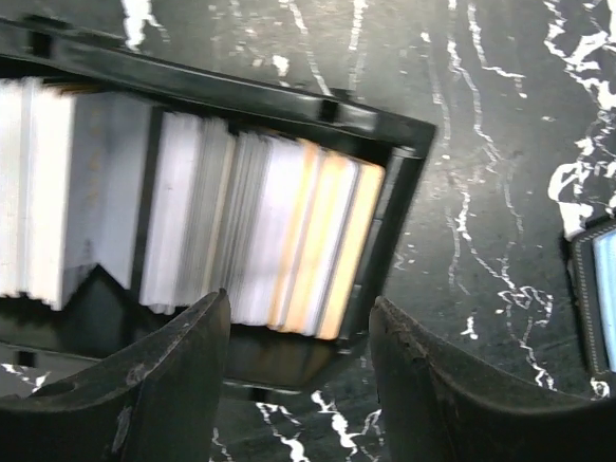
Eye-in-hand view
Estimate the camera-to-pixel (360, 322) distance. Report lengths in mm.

~215 millimeters.

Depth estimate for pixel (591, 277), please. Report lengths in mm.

~260 millimeters.

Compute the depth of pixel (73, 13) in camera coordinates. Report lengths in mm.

~202 millimeters.

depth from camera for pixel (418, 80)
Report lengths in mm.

~224 millimeters.

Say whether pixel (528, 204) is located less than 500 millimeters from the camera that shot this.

Yes.

